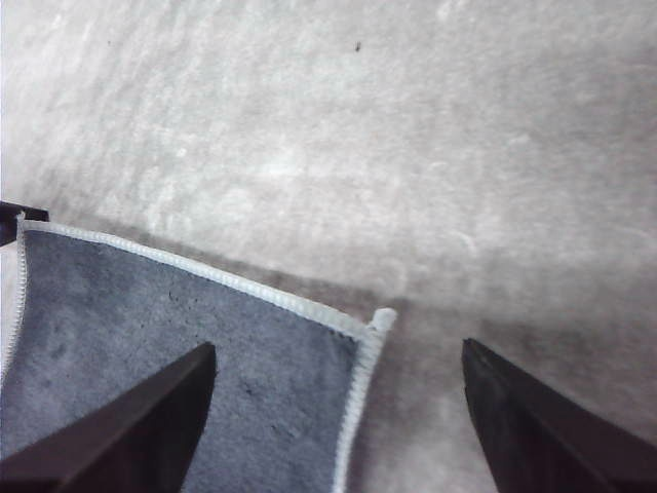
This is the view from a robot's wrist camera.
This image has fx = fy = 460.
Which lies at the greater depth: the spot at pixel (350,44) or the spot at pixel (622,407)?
My answer is the spot at pixel (350,44).
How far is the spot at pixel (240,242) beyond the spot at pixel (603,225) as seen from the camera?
The gap is 0.079 meters.
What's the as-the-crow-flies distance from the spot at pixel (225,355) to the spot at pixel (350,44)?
Straight line: 0.140 meters.
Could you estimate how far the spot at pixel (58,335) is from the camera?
About 0.271 meters from the camera.
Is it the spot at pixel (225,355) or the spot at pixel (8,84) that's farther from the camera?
Farther: the spot at pixel (8,84)
